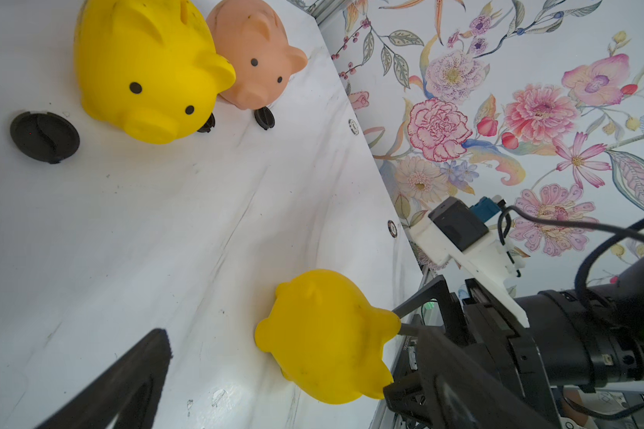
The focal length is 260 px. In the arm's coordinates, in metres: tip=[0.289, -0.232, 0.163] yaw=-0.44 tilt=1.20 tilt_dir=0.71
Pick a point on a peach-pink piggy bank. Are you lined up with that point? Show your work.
Peach-pink piggy bank: pixel (250, 38)
Where the gripper would land, going straight down: (141, 355)
Gap right in the picture ~ -0.005 m, after correcting for the viewing angle (in raw pixels, the point is right of the landing spot)
Gap up in the picture ~ 0.255 m
Picture right, in the arm's axes = (cos(yaw), sin(yaw)) = (cos(-0.44), sin(-0.44)) = (0.905, -0.426)
Picture up, in the arm's axes = (-sin(yaw), cos(yaw)) = (0.426, 0.905)
Move = gap right * picture right + gap up * picture up = -0.005 * (0.905, -0.426) + 0.255 * (0.426, 0.905) = (0.104, 0.233) m
Target = tip + move = (0.289, -0.232) + (0.104, 0.233) = (0.393, 0.001) m
Length of the move = sqrt(0.104**2 + 0.233**2) = 0.255 m
Lined up (within 0.02 m)? 0.255 >= 0.02, so no
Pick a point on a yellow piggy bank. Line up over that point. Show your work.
Yellow piggy bank: pixel (152, 72)
Where the gripper would land, going straight down: (141, 355)
Gap right in the picture ~ -0.067 m, after correcting for the viewing angle (in raw pixels, the point is right of the landing spot)
Gap up in the picture ~ 0.147 m
Picture right, in the arm's axes = (cos(yaw), sin(yaw)) = (cos(-0.44), sin(-0.44)) = (0.905, -0.426)
Picture up, in the arm's axes = (-sin(yaw), cos(yaw)) = (0.426, 0.905)
Move = gap right * picture right + gap up * picture up = -0.067 * (0.905, -0.426) + 0.147 * (0.426, 0.905) = (0.002, 0.162) m
Target = tip + move = (0.289, -0.232) + (0.002, 0.162) = (0.291, -0.070) m
Length of the move = sqrt(0.002**2 + 0.162**2) = 0.162 m
Lined up before the move (within 0.02 m)? 0.162 >= 0.02, so no
